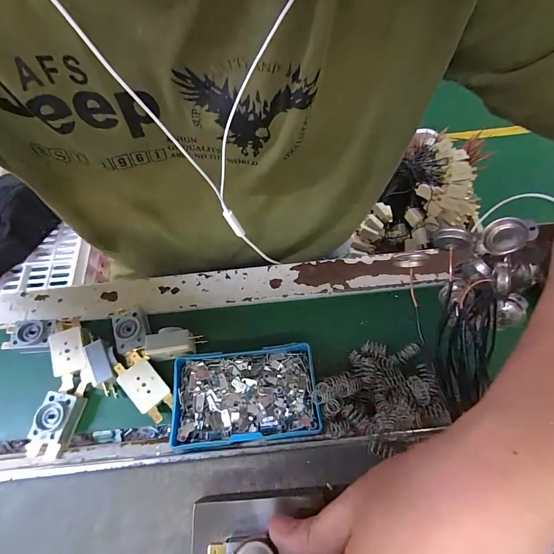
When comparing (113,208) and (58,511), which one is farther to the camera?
(113,208)

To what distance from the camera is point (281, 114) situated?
0.766 ft

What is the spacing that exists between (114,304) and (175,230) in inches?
3.69

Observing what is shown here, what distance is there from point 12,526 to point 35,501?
1.8cm

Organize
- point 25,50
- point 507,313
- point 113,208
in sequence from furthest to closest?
point 113,208
point 507,313
point 25,50

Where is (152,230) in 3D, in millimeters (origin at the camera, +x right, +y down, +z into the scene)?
(-126, -47, 336)

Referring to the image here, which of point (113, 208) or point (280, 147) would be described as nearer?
point (280, 147)

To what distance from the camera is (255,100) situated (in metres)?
0.217

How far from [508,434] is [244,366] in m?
0.195

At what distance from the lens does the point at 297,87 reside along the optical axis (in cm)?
21.3

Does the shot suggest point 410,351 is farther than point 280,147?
Yes

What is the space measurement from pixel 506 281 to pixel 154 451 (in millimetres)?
287

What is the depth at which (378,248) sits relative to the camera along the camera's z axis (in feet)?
2.484

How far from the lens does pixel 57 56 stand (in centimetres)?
19.4

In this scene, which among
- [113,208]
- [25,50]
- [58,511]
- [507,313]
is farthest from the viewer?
[113,208]

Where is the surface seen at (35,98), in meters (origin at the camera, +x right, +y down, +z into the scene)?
(-0.153, -0.113, 0.210)

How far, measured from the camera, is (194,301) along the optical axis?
325 millimetres

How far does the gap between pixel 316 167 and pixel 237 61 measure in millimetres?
105

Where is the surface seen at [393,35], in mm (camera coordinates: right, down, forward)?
(68, -141, 193)

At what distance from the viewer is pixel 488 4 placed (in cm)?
16.7

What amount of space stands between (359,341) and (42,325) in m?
0.305

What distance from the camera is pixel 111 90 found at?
214mm

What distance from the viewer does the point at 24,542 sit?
220 millimetres
